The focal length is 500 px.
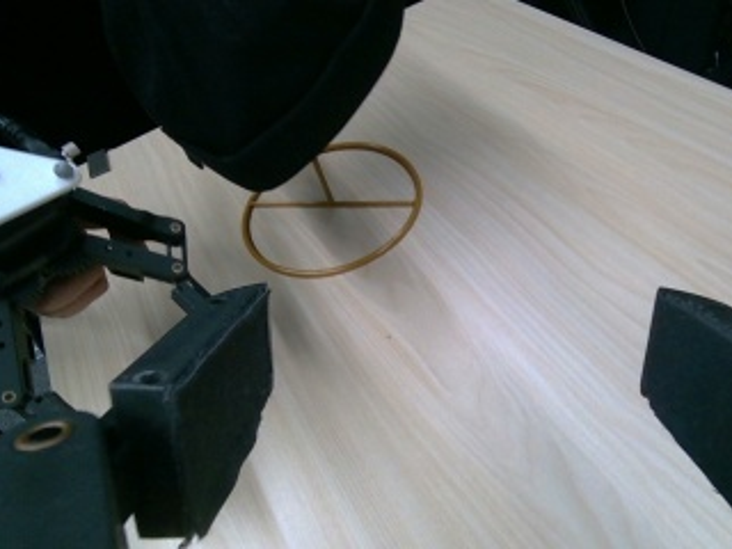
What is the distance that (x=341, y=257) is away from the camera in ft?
1.304

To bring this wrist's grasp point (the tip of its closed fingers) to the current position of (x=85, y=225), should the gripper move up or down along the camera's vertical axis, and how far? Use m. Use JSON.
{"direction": "up", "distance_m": 0.034}

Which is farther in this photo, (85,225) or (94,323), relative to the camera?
(94,323)

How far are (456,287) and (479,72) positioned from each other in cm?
27.9

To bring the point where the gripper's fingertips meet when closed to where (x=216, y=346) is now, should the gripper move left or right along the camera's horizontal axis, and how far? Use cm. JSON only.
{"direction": "left", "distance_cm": 4.1}

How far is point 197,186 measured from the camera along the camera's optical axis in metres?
0.497

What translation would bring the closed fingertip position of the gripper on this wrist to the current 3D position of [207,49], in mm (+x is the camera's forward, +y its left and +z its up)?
(125, 92, 113)

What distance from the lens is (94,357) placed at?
39.4 cm

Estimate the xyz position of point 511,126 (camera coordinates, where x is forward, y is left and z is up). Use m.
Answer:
(0.447, -0.134, 0.136)

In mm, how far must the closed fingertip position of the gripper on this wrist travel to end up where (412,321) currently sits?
236

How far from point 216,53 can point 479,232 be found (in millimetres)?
224

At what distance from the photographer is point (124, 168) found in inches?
21.43

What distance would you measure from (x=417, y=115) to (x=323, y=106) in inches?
9.88

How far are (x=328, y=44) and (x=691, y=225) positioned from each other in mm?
276

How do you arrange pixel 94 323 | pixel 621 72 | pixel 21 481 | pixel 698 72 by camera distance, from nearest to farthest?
pixel 21 481, pixel 94 323, pixel 621 72, pixel 698 72

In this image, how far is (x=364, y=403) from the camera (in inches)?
12.44

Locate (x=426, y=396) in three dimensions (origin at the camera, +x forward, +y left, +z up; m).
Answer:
(0.308, -0.038, -0.077)

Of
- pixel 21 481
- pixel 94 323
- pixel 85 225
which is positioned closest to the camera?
pixel 21 481

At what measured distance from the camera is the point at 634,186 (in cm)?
36.9

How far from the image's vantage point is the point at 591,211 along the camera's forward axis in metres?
0.364

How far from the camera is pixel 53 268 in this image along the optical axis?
0.255 metres

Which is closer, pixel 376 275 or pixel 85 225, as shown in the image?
pixel 85 225

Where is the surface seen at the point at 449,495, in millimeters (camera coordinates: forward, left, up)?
(270, -46, -122)

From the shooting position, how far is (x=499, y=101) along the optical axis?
474mm

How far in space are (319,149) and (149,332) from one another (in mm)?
216

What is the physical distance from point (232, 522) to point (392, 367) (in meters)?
0.130
